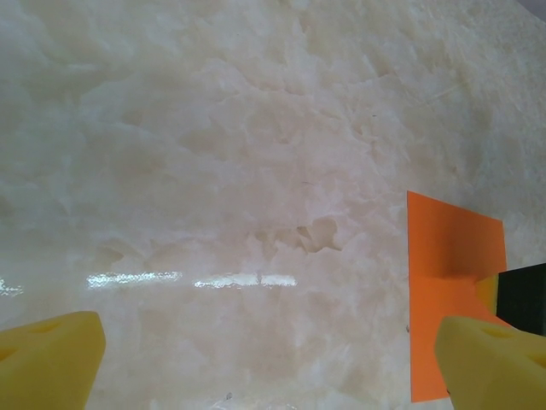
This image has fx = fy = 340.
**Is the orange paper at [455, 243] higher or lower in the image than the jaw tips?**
higher

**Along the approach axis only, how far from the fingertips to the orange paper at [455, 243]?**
about 23.9 cm

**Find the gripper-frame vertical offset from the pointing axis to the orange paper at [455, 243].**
12.1 cm down

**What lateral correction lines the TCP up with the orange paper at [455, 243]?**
20.1 cm to the right

